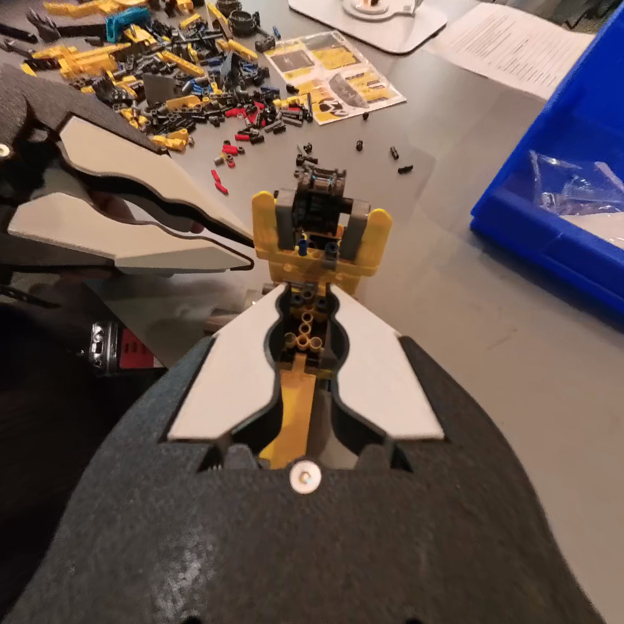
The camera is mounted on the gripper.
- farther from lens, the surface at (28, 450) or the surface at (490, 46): the surface at (490, 46)
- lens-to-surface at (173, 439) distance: 6cm
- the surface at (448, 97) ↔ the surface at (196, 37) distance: 35cm
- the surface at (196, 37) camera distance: 36cm
